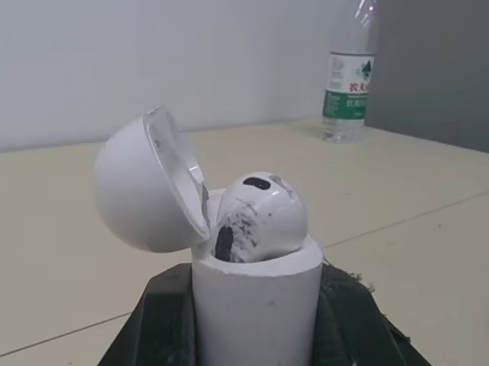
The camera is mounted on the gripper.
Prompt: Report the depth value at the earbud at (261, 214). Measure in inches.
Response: 2.8 inches

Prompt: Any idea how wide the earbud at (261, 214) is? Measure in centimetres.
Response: 1.4 centimetres

